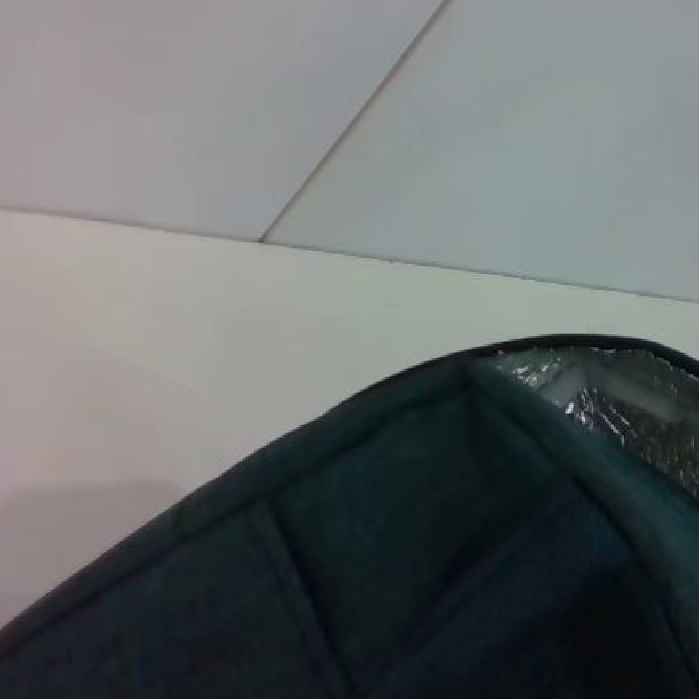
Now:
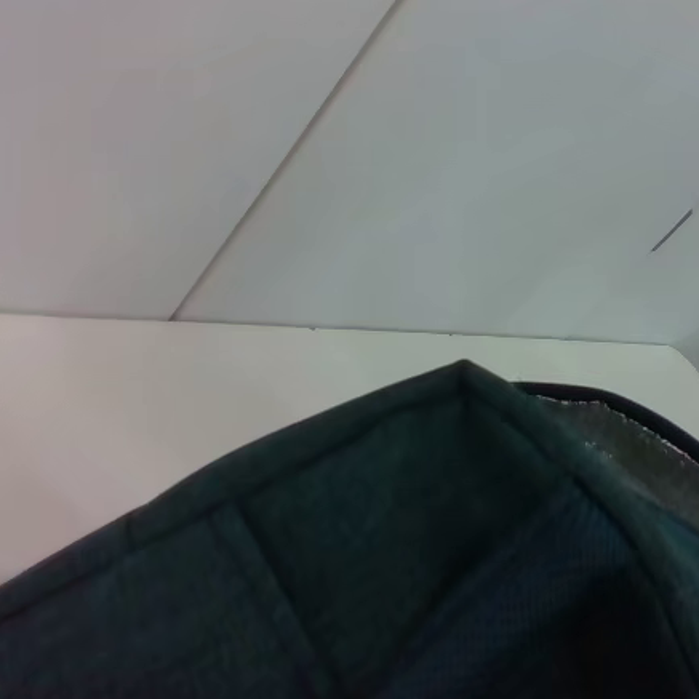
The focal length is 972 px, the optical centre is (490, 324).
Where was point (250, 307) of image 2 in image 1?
[333, 237]
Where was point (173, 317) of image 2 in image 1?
[262, 239]
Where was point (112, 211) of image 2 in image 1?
[212, 131]
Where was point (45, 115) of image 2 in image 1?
[156, 32]
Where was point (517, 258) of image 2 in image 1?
[594, 206]
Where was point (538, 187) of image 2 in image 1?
[620, 135]
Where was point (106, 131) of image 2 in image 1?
[211, 51]
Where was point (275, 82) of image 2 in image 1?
[373, 11]
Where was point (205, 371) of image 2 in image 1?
[288, 294]
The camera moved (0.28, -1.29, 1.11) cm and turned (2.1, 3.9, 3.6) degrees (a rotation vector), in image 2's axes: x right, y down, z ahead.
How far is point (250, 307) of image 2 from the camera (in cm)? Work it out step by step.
Same point in image 1: (333, 237)
Lens distortion: small
Corrected for the turn = (333, 237) rotated by (-2.1, -3.9, -3.6) degrees = (261, 284)
Parallax in y = 284 - 307 = -23 px
Pixels from centre = 284 - 324 = -40 px
Depth = (focal length × move down - pixels from centre × move ahead) / parallax = (972 × (-1.29) - (-40) × 1.11) / (-23) = (-1253.88 - (-44.4)) / (-23) = -1209.48 / (-23) = 52.6 cm
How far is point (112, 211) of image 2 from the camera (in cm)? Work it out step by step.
Same point in image 1: (212, 131)
Lens distortion: small
Corrected for the turn = (212, 131) rotated by (-2.1, -3.9, -3.6) degrees = (130, 184)
Parallax in y = 184 - 211 = -27 px
Pixels from centre = 184 - 324 = -140 px
Depth = (focal length × move down - pixels from centre × move ahead) / parallax = (972 × (-1.29) - (-140) × 1.11) / (-27) = (-1253.88 - (-155.4)) / (-27) = -1098.48 / (-27) = 40.7 cm
